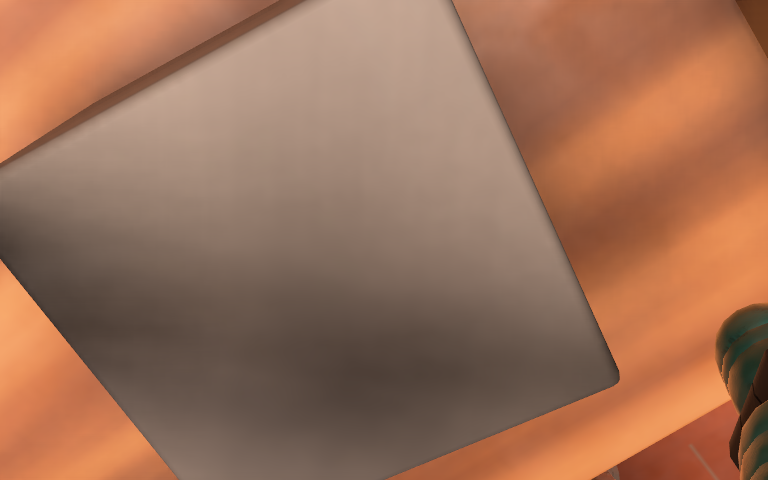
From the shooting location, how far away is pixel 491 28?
15.7cm

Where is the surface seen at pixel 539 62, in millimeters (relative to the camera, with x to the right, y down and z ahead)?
(35, -40, 161)

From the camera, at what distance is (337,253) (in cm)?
11.3

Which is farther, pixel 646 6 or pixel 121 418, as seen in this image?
pixel 121 418

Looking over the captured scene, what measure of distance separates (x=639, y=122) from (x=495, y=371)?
0.254 ft

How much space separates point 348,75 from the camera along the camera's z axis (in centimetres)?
10.2

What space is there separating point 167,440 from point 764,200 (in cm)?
14.6

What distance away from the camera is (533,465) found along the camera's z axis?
0.207 m

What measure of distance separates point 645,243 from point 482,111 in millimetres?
92

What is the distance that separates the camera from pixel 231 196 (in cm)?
10.9

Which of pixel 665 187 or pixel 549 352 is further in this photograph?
pixel 665 187

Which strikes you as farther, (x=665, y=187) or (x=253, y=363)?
(x=665, y=187)

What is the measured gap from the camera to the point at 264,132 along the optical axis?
0.344 feet

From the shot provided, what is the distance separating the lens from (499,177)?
0.108m

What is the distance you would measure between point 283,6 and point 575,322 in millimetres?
69

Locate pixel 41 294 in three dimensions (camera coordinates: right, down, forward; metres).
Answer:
(-0.055, 0.009, 0.115)

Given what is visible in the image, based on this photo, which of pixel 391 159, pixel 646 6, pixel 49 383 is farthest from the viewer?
pixel 49 383

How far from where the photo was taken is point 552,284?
0.115 metres

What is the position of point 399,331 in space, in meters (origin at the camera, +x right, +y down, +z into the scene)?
(0.003, 0.015, 0.119)

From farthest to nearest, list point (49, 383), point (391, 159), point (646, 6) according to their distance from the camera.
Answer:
point (49, 383) > point (646, 6) > point (391, 159)

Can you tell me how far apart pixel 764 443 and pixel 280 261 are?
7.3 cm

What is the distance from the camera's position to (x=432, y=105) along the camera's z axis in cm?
10.3

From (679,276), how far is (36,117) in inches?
6.28
